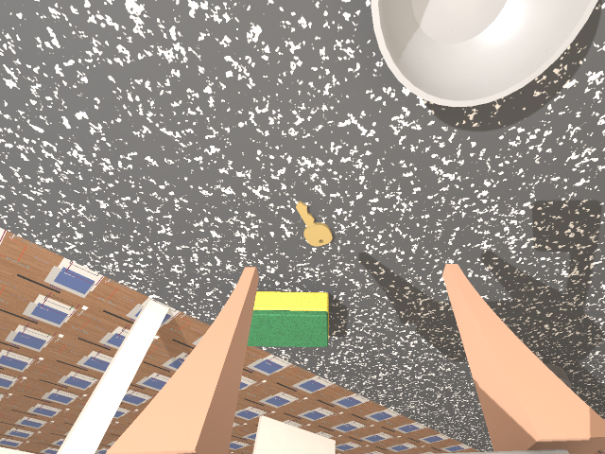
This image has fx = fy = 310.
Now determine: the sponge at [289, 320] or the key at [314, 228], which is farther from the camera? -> the sponge
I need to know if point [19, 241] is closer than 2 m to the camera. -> yes
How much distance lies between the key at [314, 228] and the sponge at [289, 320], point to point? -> roughly 0.10 m
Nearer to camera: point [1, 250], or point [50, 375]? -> point [1, 250]
